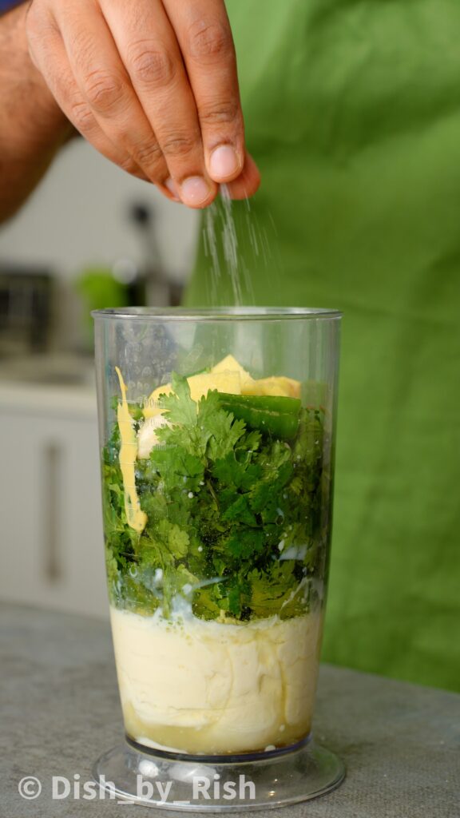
From the lens, the spot at pixel (135, 110) is about 0.574 metres away.
From the lens, the creamy white mixture near (216, 681) is about 0.558 metres away.
From the lens, the spot at pixel (125, 491) is about 0.559 metres away.
